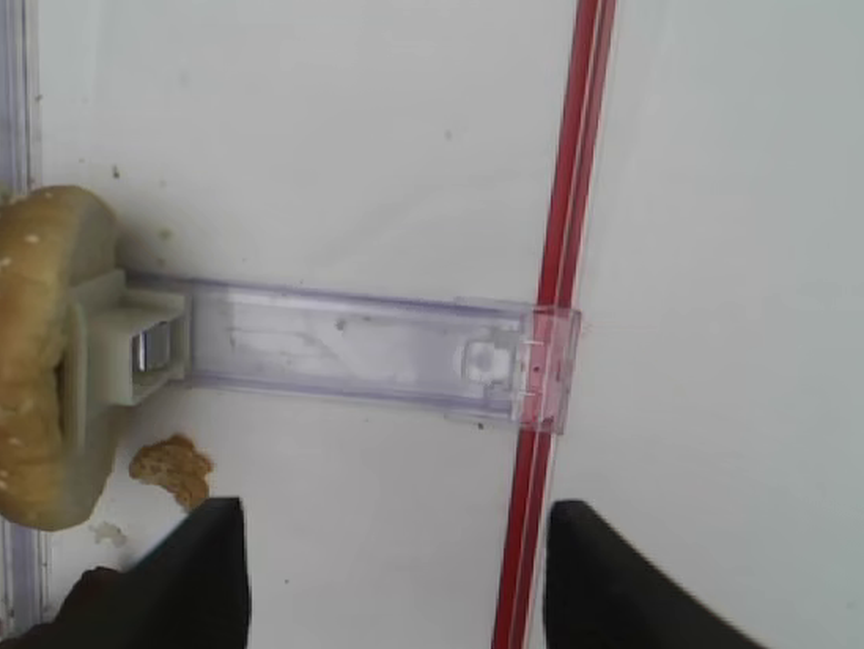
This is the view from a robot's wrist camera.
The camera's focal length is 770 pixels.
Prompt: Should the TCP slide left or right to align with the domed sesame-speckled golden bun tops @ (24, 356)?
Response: left

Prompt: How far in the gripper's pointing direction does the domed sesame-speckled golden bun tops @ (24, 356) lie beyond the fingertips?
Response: roughly 2.0 inches

